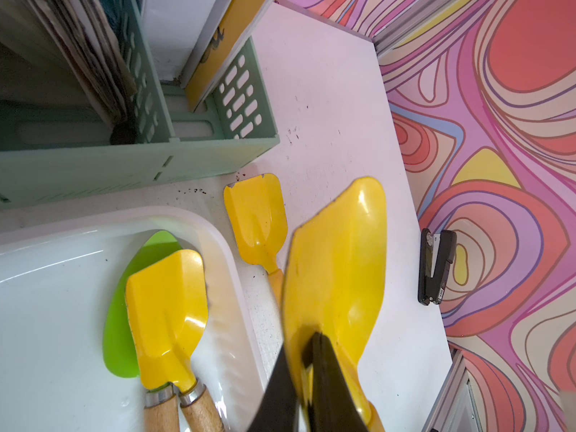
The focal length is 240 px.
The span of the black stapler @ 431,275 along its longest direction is 5 inches.
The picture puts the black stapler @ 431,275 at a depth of 20 inches.
